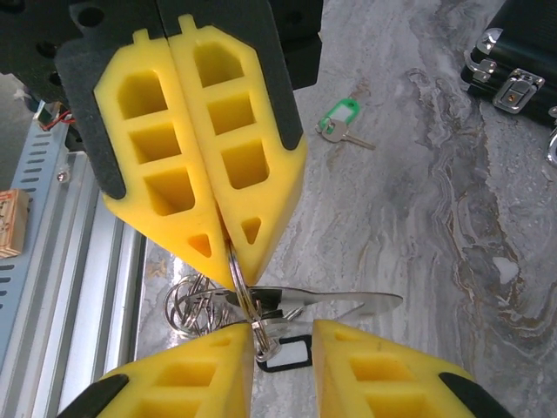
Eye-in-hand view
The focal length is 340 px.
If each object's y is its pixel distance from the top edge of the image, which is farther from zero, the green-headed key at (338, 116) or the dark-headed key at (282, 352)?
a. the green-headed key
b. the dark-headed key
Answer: b
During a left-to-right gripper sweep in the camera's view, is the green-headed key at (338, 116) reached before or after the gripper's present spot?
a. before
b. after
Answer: b
